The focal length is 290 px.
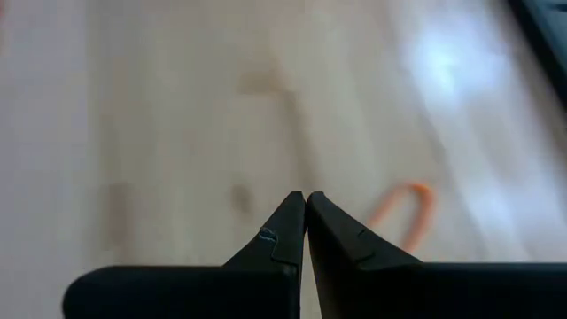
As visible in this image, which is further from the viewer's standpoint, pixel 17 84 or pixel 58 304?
pixel 17 84

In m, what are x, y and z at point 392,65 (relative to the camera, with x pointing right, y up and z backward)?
(0.084, 0.071, -0.219)

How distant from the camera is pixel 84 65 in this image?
170mm

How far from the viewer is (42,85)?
0.161 meters

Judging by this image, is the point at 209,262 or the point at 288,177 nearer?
the point at 209,262

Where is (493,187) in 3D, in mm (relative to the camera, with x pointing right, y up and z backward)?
(150, -21, -203)

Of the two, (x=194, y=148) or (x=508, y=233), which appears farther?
(x=508, y=233)

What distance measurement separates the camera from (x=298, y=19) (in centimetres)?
21.4

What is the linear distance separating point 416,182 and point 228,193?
12.4 centimetres

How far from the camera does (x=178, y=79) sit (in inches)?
7.07

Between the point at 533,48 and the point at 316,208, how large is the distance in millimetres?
293

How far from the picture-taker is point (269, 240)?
68mm

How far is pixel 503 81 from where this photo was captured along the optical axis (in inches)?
9.36

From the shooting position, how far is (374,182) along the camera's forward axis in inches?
7.29

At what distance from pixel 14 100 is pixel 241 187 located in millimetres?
132

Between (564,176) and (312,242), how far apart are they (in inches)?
9.58

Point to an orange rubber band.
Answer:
[407, 211]

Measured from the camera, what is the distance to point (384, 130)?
19.9 centimetres
